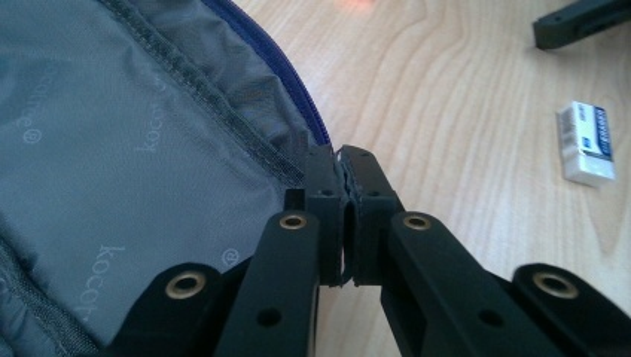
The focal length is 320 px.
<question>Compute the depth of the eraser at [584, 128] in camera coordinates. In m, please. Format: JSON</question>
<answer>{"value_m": 0.16}</answer>
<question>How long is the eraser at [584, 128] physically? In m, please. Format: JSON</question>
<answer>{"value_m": 0.04}</answer>
